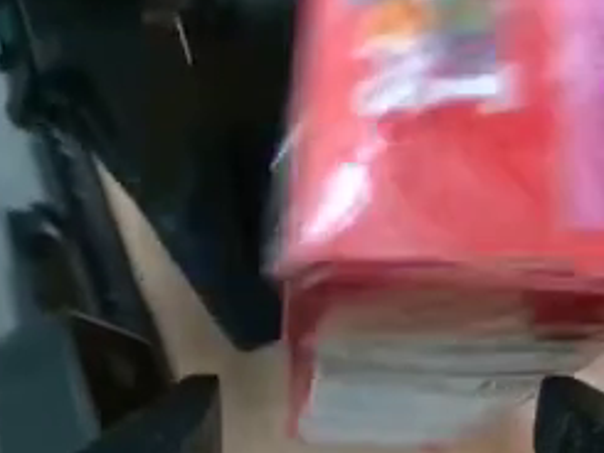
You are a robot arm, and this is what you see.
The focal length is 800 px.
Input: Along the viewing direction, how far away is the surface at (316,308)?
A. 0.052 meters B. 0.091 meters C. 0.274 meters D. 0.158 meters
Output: B
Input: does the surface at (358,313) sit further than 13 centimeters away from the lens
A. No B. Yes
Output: A
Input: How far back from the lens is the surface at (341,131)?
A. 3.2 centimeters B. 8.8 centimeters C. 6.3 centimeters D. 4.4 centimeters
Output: B
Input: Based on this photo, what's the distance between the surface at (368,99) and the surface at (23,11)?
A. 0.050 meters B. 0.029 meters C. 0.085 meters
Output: C
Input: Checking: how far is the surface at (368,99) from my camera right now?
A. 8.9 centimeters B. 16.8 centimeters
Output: A
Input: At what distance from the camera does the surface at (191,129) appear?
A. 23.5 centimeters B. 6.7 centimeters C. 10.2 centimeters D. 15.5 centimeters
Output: D
